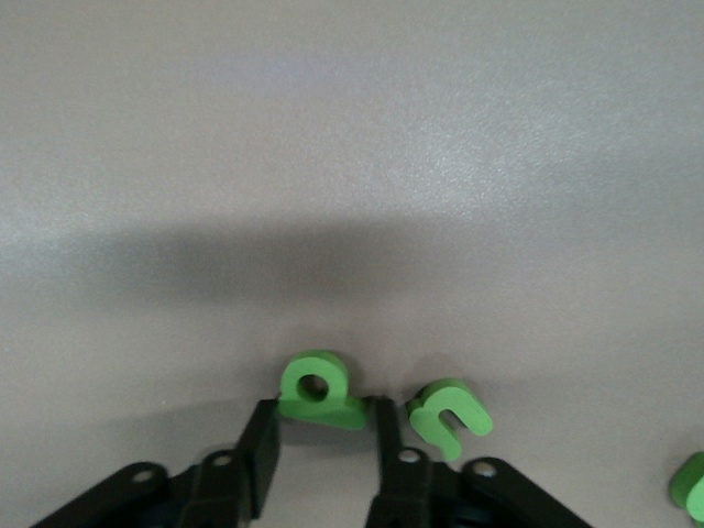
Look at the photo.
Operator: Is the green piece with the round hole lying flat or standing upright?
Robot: Lying flat
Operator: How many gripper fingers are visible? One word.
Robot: Two
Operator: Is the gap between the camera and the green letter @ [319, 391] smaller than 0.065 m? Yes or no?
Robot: no
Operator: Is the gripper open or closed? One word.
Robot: Open
